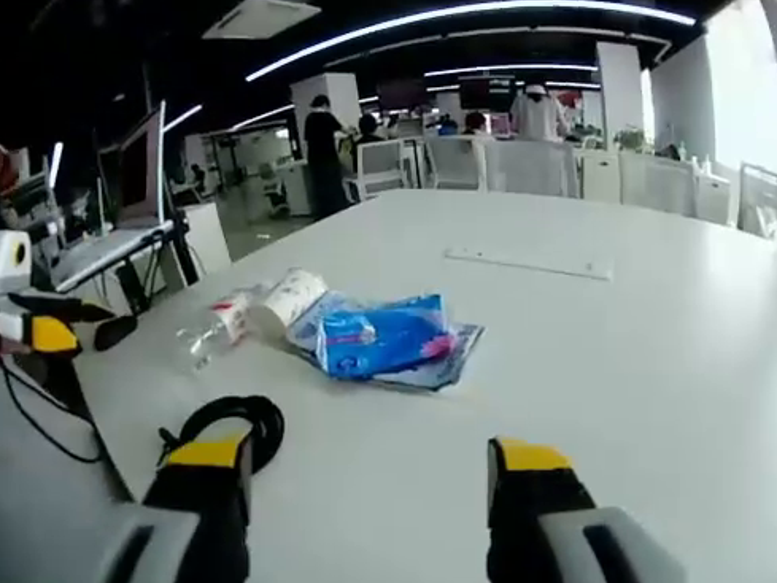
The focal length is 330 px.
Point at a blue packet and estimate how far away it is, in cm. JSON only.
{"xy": [393, 337], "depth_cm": 34.3}
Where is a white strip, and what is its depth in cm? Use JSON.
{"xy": [283, 108], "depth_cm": 535.9}
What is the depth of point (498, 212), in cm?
80.5
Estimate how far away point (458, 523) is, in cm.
17.8
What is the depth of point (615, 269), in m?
0.44
